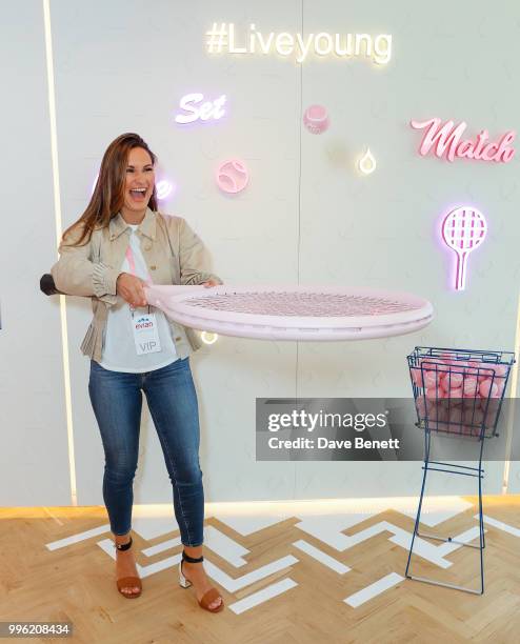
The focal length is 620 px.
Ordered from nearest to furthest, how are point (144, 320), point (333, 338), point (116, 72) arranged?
point (333, 338) < point (144, 320) < point (116, 72)

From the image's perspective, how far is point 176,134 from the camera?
237 cm

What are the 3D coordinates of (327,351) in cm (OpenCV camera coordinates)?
(28, 13, 259)

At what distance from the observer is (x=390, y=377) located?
2641 mm

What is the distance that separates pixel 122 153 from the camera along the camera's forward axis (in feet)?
6.02

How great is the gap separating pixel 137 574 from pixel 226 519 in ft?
1.82

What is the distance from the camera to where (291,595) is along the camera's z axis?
2.04 meters

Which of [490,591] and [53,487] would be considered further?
[53,487]

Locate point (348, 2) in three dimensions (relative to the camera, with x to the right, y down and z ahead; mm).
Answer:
(337, -1210, 2352)

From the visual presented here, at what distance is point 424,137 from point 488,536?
1.59m

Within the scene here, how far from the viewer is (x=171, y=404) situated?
190cm

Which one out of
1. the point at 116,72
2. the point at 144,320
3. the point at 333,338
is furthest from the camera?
the point at 116,72

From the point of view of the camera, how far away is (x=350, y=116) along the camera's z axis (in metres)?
2.43

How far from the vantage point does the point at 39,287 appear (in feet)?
8.02

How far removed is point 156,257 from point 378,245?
3.36ft

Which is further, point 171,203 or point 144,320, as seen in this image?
point 171,203

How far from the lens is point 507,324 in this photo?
2656mm

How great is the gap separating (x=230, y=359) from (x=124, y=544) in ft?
2.70

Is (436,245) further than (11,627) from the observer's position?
Yes

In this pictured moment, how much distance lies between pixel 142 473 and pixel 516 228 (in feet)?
6.15

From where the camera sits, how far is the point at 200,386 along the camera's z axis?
2559mm

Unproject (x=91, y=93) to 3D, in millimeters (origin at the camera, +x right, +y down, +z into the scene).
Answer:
(-632, -856, 2320)

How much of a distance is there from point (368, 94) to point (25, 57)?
130cm
